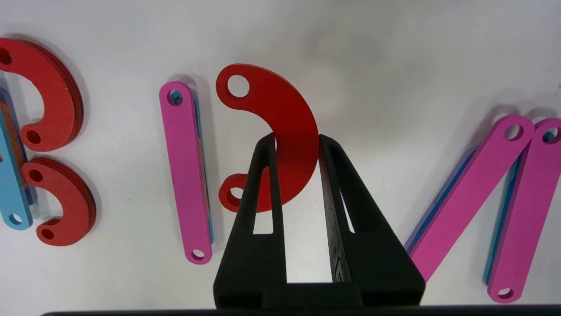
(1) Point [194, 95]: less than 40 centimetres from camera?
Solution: Yes.
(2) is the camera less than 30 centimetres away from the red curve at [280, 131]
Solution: Yes.
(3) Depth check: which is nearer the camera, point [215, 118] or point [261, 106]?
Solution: Point [261, 106].
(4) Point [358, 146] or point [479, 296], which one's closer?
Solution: Point [358, 146].
